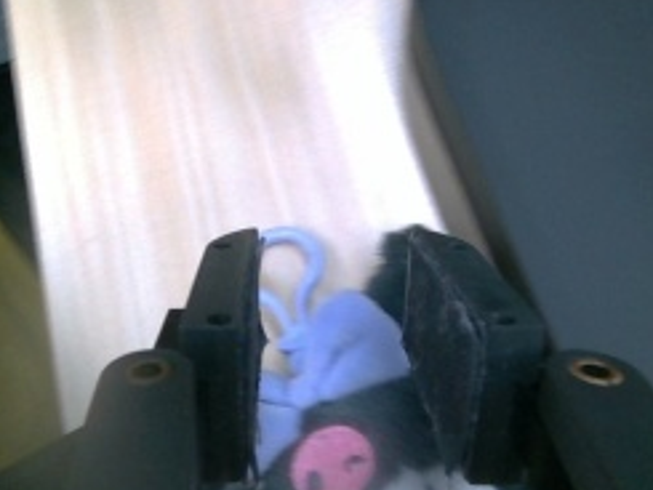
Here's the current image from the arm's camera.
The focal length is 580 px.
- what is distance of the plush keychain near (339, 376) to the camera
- ~166 mm
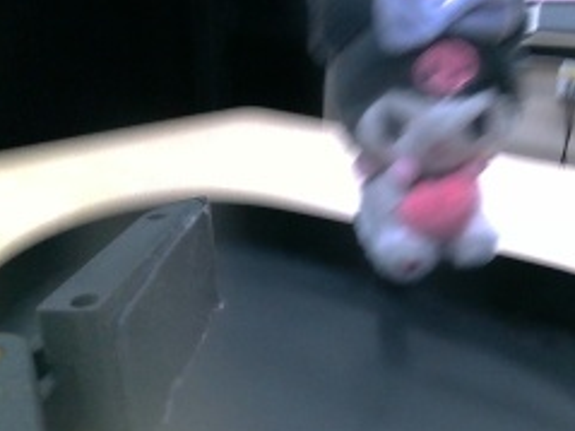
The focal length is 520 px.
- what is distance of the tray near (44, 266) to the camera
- ~271 mm
